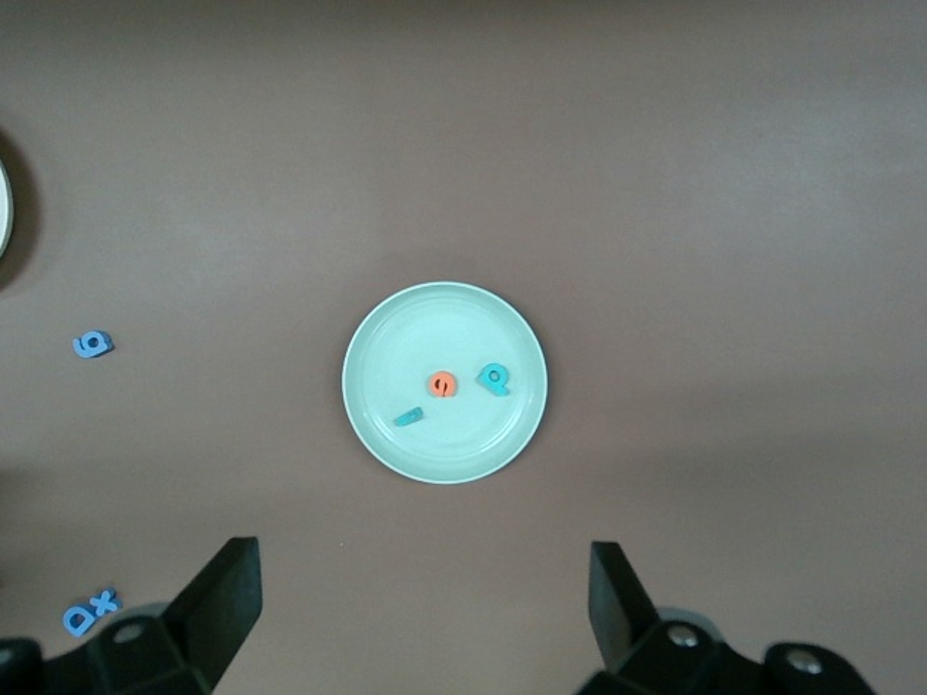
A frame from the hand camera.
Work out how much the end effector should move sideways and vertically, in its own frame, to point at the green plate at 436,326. 1.6 centimetres to the left and 3.7 centimetres up
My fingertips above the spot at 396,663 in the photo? yes
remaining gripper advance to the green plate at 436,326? ~40.0 centimetres
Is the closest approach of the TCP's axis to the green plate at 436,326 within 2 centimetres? no
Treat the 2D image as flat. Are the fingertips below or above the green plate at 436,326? below
